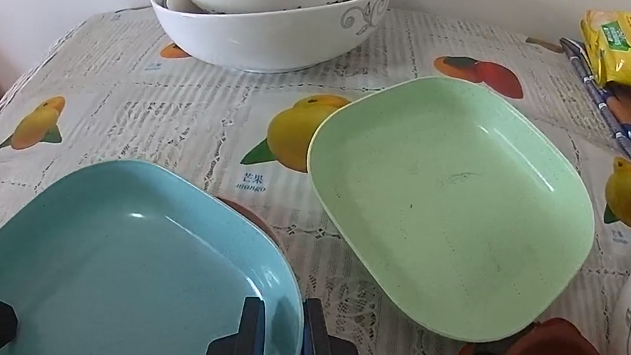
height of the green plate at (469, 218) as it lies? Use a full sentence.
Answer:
The green plate at (469, 218) stands 3.0 centimeters high.
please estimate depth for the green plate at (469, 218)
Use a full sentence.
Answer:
The distance from the camera to the green plate at (469, 218) is 18.3 centimeters.
